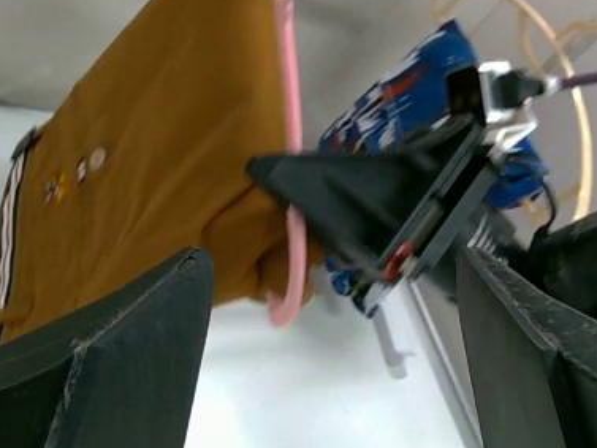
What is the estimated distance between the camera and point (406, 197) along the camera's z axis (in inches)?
13.25

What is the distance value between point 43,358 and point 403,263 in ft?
0.836

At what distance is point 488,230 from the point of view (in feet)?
1.144

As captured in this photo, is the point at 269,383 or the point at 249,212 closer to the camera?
the point at 249,212

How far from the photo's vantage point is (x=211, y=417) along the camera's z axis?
0.643 m

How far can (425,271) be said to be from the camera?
325mm

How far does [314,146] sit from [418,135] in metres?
0.537

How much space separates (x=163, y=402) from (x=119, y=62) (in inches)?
15.77

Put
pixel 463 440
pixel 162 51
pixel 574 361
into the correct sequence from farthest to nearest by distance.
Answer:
pixel 463 440 > pixel 162 51 > pixel 574 361

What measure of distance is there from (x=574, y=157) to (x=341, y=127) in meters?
0.309

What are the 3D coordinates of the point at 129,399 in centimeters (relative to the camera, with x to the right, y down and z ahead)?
(-2.6, 2.7, 10.2)

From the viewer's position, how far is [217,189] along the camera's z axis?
0.358 metres

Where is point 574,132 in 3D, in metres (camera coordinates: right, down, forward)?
(0.363, -0.121, 0.780)

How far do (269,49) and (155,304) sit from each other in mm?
282

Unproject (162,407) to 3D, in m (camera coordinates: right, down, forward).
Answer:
(-0.025, 0.033, 0.118)

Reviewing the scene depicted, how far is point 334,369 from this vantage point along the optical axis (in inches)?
30.26

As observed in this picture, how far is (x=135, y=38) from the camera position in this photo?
462 millimetres

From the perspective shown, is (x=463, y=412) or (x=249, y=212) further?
(x=463, y=412)

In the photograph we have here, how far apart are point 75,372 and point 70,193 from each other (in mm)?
432

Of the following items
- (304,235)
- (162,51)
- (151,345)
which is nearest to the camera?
(151,345)

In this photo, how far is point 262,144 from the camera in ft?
1.146

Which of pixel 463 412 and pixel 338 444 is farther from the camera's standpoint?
pixel 463 412

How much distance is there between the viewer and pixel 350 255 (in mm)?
331
